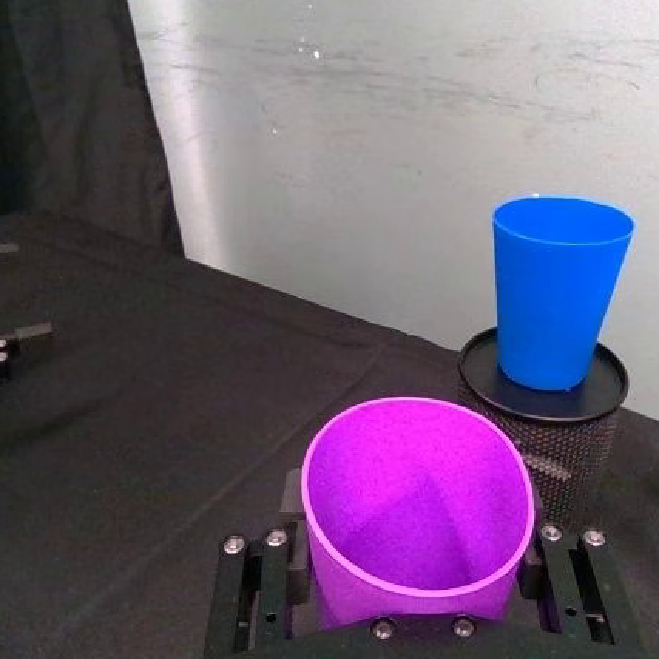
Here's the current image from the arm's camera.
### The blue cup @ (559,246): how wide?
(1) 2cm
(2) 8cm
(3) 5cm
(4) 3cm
3

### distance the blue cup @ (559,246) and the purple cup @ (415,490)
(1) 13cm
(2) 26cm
1

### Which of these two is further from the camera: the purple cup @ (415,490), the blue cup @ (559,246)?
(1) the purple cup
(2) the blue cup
2

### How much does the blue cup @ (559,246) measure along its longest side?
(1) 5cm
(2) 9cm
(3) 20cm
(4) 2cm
2

